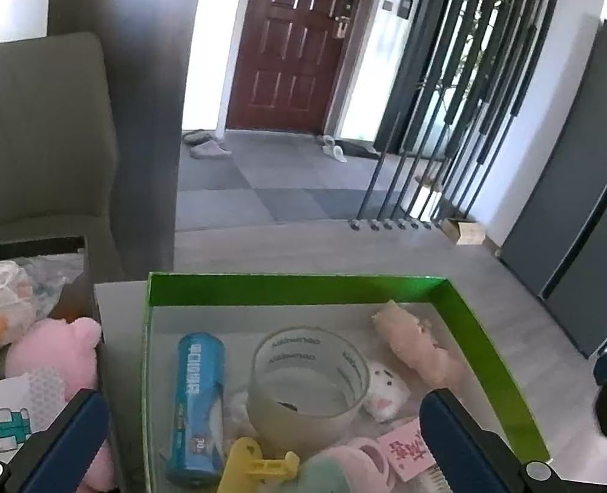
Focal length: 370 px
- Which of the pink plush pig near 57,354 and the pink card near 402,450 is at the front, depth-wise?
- The pink plush pig, I think.
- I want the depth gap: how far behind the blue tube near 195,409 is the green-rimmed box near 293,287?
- Around 0.076 m, I think.
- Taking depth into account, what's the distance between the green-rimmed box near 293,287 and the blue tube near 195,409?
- Best guess: 0.121 m.
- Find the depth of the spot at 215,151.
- Looks like 2.325 m.
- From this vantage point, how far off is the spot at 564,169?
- Roughly 1.656 m from the viewpoint.
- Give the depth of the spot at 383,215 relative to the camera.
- The camera is 2.154 m from the spot at 383,215.
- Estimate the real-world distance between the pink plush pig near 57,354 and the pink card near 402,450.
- The distance is about 0.222 m.
